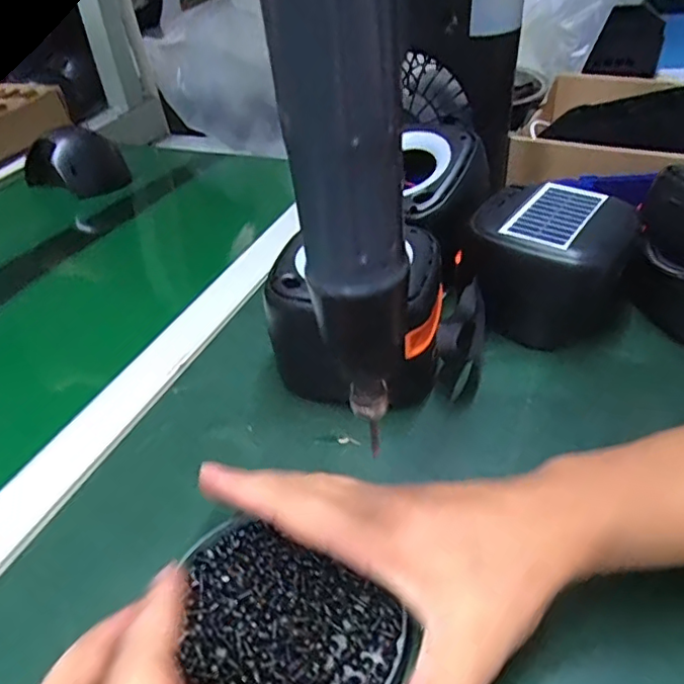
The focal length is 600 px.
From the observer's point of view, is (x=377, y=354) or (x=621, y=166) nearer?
(x=377, y=354)

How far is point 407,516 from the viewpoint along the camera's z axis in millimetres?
259

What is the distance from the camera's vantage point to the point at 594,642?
0.270 m

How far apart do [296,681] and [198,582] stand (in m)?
0.068

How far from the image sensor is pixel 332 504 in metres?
0.266

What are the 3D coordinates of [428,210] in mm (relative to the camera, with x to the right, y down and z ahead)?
(59, -90, 413)

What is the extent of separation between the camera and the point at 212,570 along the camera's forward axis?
0.297m

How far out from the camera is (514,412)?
393 millimetres

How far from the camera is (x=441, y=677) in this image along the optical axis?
0.222m

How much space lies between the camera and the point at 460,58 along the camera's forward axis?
47.7 centimetres

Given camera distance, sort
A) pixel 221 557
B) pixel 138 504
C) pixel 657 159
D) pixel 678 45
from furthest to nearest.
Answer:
pixel 678 45
pixel 657 159
pixel 138 504
pixel 221 557

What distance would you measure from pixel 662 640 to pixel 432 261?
0.233 meters

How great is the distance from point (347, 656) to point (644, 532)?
0.138m

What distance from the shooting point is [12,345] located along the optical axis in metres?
1.107

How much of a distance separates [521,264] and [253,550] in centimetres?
24.2

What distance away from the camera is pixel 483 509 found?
26.1 centimetres

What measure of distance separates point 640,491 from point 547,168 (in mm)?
398

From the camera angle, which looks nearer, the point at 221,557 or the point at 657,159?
the point at 221,557

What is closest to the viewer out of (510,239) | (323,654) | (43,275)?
(323,654)

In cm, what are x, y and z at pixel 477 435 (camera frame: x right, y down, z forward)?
(8.7, 6.0, 38.6)

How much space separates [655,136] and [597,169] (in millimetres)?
79

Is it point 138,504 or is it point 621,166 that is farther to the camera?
point 621,166

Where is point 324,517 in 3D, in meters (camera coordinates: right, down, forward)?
(-0.008, 0.076, 0.260)
